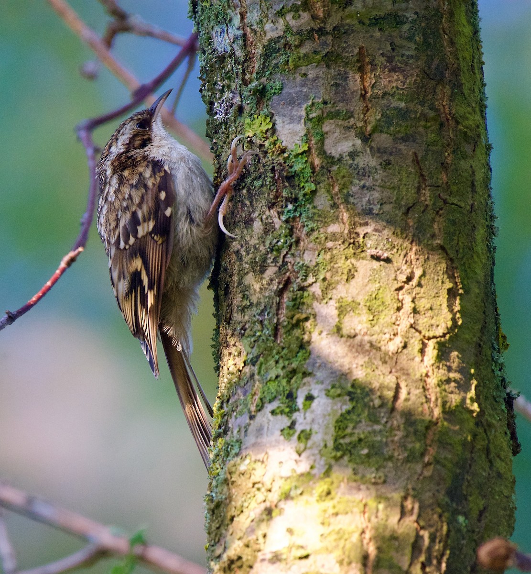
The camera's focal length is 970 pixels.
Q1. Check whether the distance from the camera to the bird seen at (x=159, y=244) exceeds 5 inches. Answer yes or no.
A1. yes

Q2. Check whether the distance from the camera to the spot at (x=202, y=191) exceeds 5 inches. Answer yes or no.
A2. yes

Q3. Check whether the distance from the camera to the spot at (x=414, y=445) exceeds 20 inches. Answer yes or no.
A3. no

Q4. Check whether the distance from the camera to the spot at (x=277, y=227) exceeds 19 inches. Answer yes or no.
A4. no

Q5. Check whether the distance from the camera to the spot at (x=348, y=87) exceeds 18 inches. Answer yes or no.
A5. no

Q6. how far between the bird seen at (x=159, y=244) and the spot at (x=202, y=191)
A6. It's about 1.0 inches.

